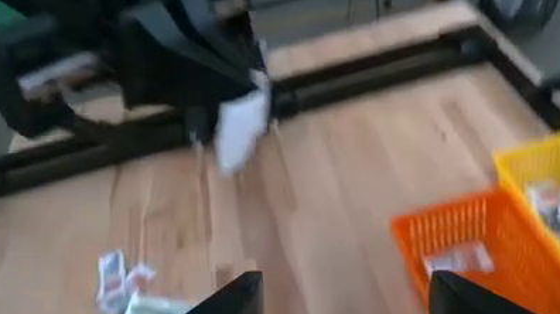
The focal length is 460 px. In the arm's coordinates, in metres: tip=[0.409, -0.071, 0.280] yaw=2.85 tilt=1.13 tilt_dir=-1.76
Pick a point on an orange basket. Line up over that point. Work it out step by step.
Orange basket: pixel (481, 218)
Where the gripper would land: below the picture
Offset right in the picture: about 0.100 m
Offset up in the picture: about 0.234 m
Picture right, in the arm's axes = (cos(yaw), sin(yaw)) = (cos(2.85), sin(2.85)) = (-0.958, 0.287)
Picture up, in the arm's axes = (-sin(yaw), cos(yaw)) = (-0.287, -0.958)
Move = offset right * picture right + offset up * picture up = 0.100 * (-0.958, 0.287) + 0.234 * (-0.287, -0.958) = (-0.163, -0.195) m
Target = tip + move = (0.409, -0.071) + (-0.163, -0.195) = (0.246, -0.266) m
Length of the move = sqrt((-0.163)^2 + (-0.195)^2) = 0.254 m
Lined up already (within 0.02 m)? 0.254 >= 0.02, so no
